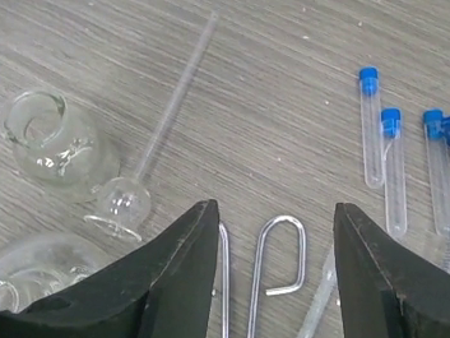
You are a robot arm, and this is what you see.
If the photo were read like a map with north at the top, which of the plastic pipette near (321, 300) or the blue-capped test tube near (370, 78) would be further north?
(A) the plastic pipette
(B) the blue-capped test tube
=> B
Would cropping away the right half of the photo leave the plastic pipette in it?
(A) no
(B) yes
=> A
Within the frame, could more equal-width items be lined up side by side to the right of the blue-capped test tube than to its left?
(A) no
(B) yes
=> A
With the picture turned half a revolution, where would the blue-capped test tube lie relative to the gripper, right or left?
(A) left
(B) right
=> A
